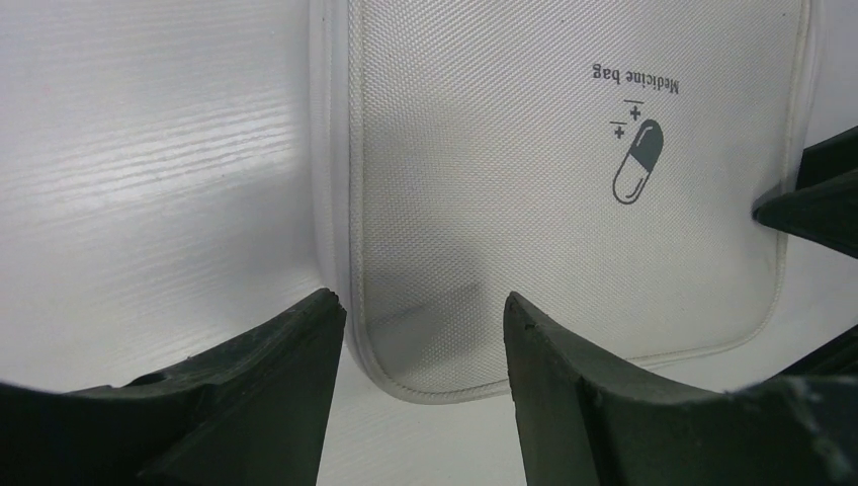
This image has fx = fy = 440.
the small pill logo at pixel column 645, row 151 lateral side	Right.
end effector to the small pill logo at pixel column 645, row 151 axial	8.2cm.
